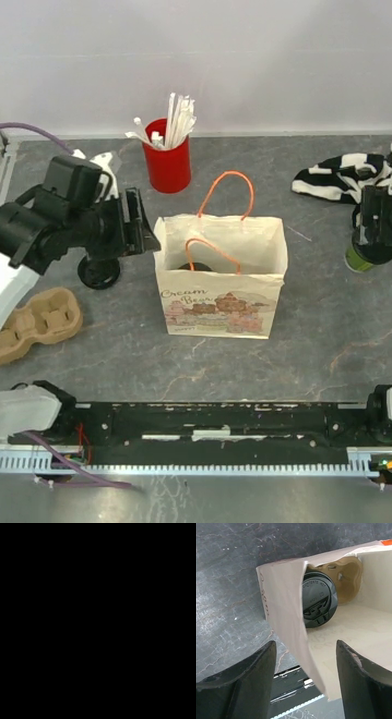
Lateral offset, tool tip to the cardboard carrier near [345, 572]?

Approximately 89 millimeters right.

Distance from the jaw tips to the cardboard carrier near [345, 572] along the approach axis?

About 259 millimeters.

